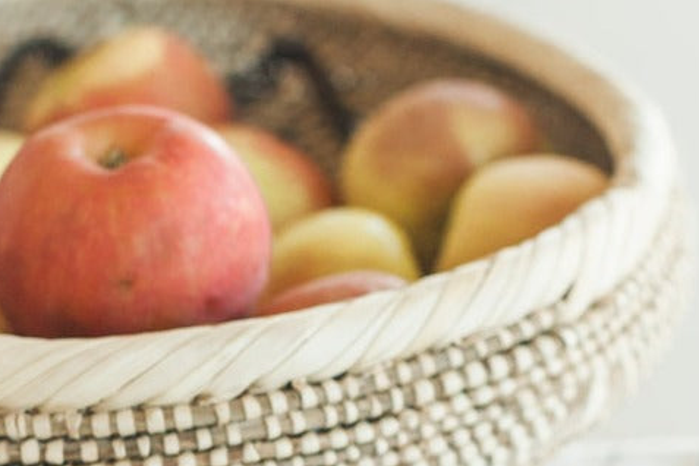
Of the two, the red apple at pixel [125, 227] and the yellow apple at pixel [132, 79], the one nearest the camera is the red apple.
